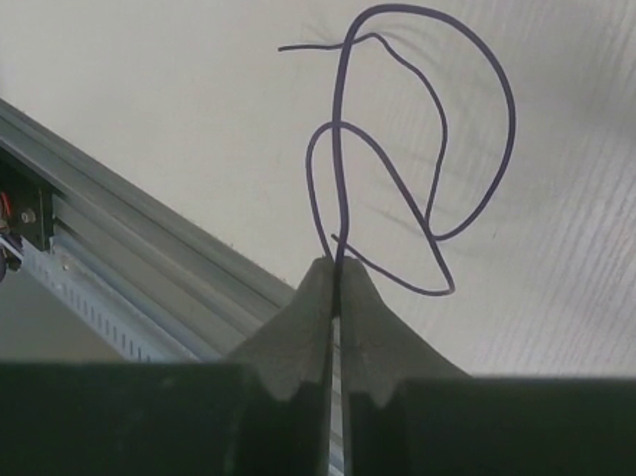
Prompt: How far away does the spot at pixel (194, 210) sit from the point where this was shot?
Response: 37.1 centimeters

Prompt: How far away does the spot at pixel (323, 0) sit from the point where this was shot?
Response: 26.0 centimeters

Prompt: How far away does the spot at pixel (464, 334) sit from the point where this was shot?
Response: 26.7 centimeters

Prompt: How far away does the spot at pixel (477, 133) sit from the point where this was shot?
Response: 23.2 centimeters

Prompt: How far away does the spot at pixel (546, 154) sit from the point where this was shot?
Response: 21.7 centimeters

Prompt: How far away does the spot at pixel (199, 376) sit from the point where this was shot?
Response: 3.5 centimeters

